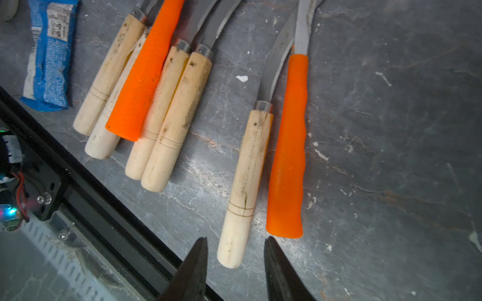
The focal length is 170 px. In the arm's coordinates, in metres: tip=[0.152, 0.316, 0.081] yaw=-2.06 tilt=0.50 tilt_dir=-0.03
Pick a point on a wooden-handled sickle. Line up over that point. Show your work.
Wooden-handled sickle: pixel (245, 177)
Going straight down, the gripper lands at: (251, 212)
Error right in the image ≈ -0.005 m
Error up in the image ≈ 0.029 m
Image right, in the arm's axes = (cos(yaw), sin(yaw)) = (cos(-2.06), sin(-2.06)) = (-0.470, -0.883)
Image up, in the arm's axes = (-sin(yaw), cos(yaw)) = (0.883, -0.470)
Move = error right · image right + error up · image up = -0.005 · (-0.470, -0.883) + 0.029 · (0.883, -0.470) = (0.028, -0.009) m
New position = tip + move = (0.152, 0.316) + (0.028, -0.009) = (0.180, 0.307) m
Length of the move = √(0.028² + (-0.009)²) = 0.029 m
Already lined up (within 0.02 m)? 0.029 ≥ 0.02, so no
